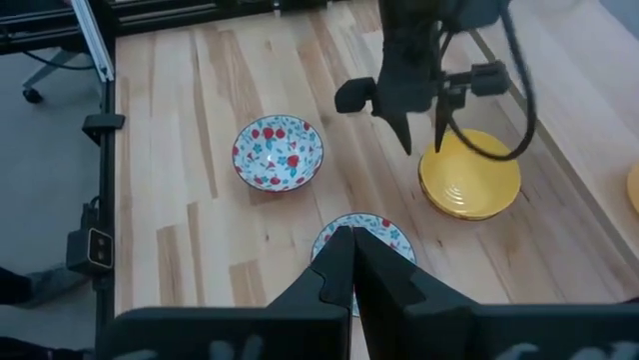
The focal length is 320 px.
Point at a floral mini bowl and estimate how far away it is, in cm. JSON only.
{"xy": [278, 148], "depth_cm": 48.2}
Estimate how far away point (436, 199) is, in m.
0.394
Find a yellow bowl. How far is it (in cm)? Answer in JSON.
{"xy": [471, 184], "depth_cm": 44.1}
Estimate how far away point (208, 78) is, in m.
0.559
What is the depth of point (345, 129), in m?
0.519
